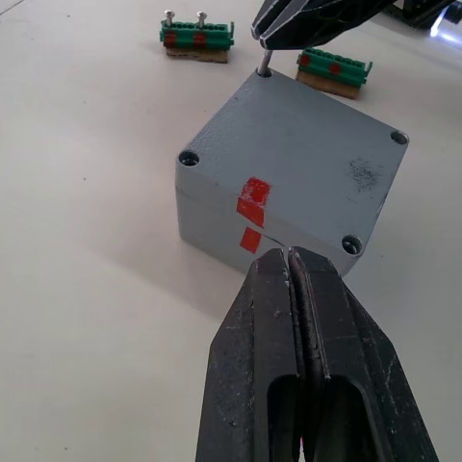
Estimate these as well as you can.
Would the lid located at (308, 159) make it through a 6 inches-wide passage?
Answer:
Yes
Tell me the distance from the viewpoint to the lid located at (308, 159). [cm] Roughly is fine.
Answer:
15
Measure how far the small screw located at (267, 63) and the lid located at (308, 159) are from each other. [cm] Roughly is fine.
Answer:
5
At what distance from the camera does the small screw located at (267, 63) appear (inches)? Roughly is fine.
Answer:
7
